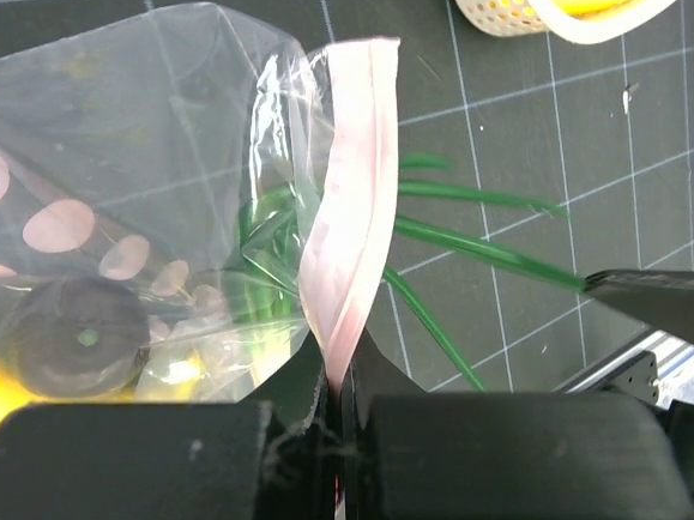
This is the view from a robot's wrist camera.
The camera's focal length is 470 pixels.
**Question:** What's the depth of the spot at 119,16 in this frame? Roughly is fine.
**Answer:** around 10in

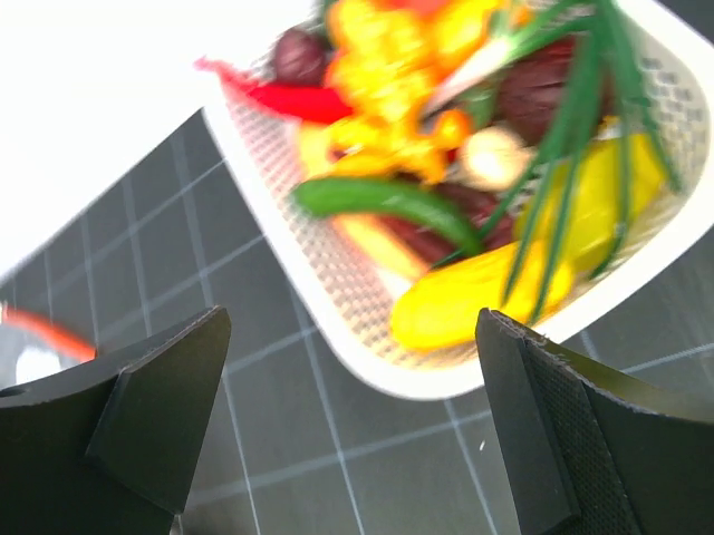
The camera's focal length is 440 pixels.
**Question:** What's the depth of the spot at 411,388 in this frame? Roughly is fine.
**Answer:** around 10in

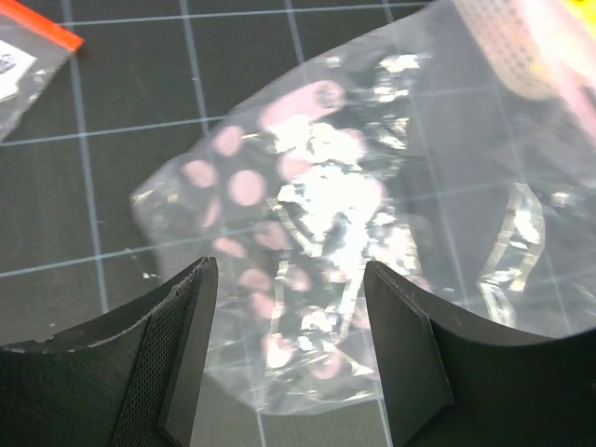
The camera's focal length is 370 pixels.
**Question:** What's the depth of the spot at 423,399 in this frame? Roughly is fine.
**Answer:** around 3in

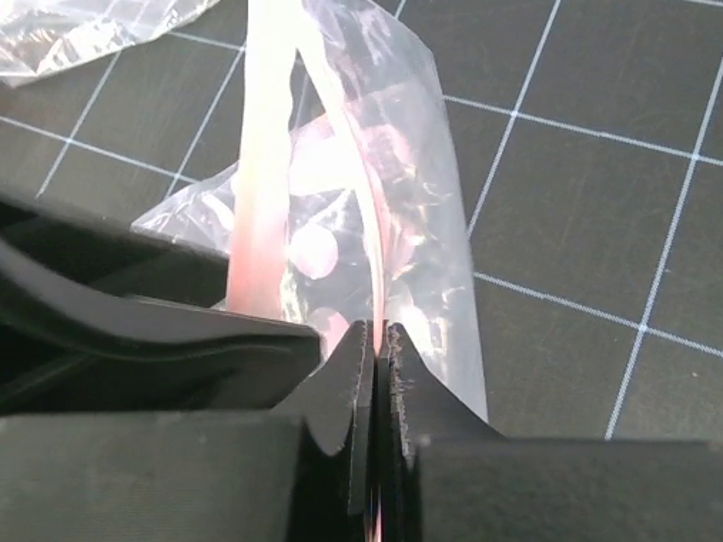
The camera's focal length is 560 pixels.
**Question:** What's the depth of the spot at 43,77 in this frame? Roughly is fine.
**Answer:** around 17in

